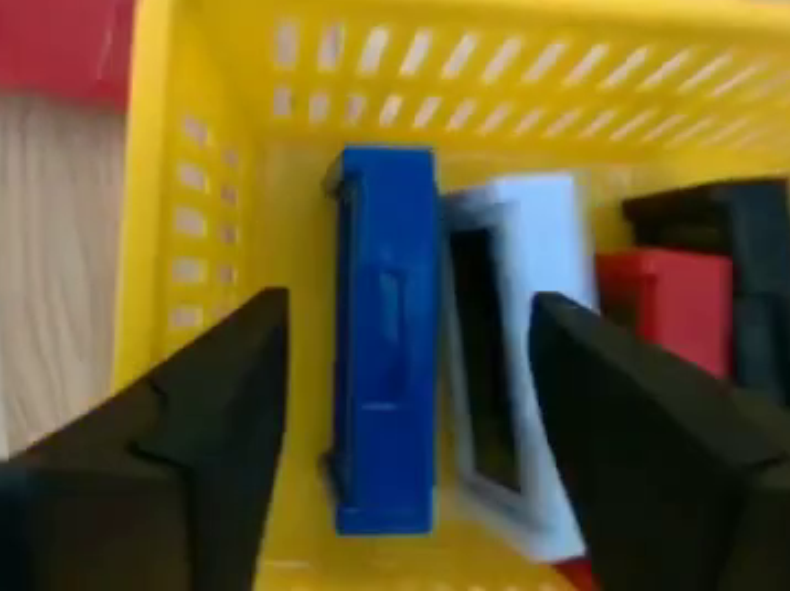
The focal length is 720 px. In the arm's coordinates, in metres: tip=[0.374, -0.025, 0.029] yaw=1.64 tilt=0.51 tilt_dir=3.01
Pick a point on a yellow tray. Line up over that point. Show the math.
Yellow tray: pixel (649, 87)
Going straight down, the gripper lands at: (414, 321)
Gap right in the picture ≈ 0.042 m
Gap up in the picture ≈ 0.040 m
Picture right, in the arm's axes = (cos(yaw), sin(yaw)) = (cos(1.64), sin(1.64)) = (-0.069, 0.998)
Picture up, in the arm's axes = (-sin(yaw), cos(yaw)) = (-0.998, -0.069)
Move = gap right · picture right + gap up · picture up = 0.042 · (-0.069, 0.998) + 0.040 · (-0.998, -0.069) = (-0.043, 0.039) m
Goal = tip + move = (0.374, -0.025) + (-0.043, 0.039) = (0.331, 0.014) m
Length of the move = √((-0.043)² + 0.039²) = 0.058 m
Lined up to begin with (within 0.02 m)? 0.058 ≥ 0.02, so no
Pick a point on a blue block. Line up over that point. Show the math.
Blue block: pixel (380, 181)
Going straight down, the gripper lands at: (414, 321)
Gap right in the picture ≈ -0.006 m
Gap up in the picture ≈ 0.021 m
Picture right, in the arm's axes = (cos(yaw), sin(yaw)) = (cos(1.64), sin(1.64)) = (-0.069, 0.998)
Picture up, in the arm's axes = (-sin(yaw), cos(yaw)) = (-0.998, -0.069)
Move = gap right · picture right + gap up · picture up = -0.006 · (-0.069, 0.998) + 0.021 · (-0.998, -0.069) = (-0.021, -0.007) m
Goal = tip + move = (0.374, -0.025) + (-0.021, -0.007) = (0.353, -0.032) m
Length of the move = √((-0.021)² + (-0.007)²) = 0.022 m
Lined up to begin with (within 0.02 m)? 0.022 ≥ 0.02, so no
